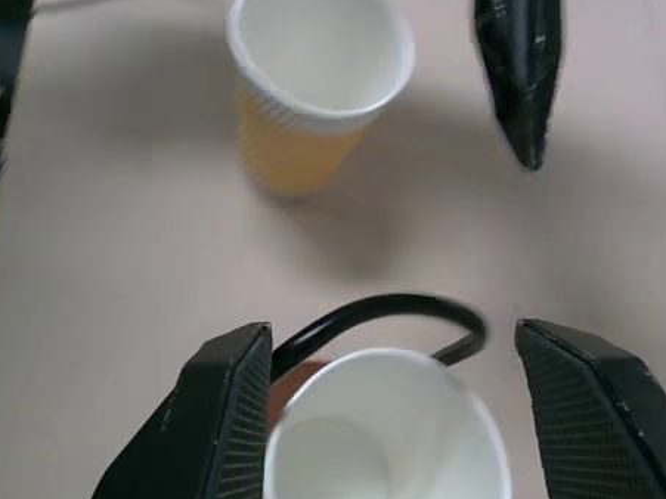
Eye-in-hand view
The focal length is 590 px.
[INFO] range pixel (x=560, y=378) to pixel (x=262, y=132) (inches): 7.2
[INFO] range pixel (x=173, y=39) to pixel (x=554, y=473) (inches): 11.5
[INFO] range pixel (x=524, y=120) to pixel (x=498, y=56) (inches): 0.7
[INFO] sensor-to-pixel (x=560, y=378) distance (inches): 3.4
